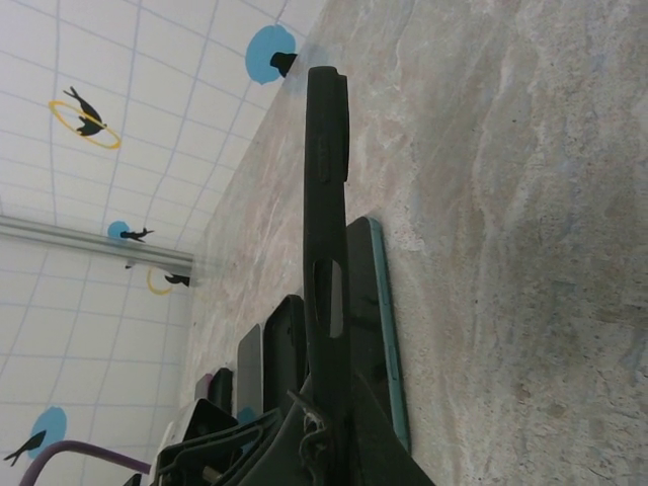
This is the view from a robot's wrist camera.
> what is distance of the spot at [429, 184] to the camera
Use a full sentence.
The camera is separated from the spot at [429, 184] by 22.0 cm.
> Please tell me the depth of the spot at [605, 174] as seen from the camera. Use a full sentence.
The z-distance from the camera to the spot at [605, 174] is 13.7 cm.
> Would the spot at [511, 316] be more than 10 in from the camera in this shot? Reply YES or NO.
NO
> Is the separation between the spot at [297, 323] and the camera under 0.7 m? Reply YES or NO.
YES
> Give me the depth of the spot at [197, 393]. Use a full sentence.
Relative to the camera, the spot at [197, 393] sits at a depth of 53.7 cm.
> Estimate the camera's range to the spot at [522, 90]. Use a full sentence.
The spot at [522, 90] appears at a camera distance of 17.7 cm.
